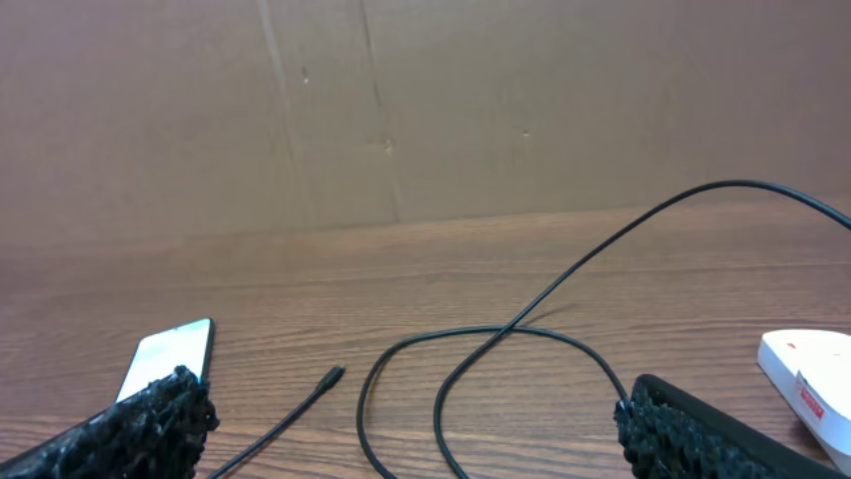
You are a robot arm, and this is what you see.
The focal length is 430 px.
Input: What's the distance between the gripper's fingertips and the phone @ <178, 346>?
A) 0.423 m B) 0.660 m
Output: A)
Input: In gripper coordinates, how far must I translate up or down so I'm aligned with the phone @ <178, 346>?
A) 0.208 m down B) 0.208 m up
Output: A)
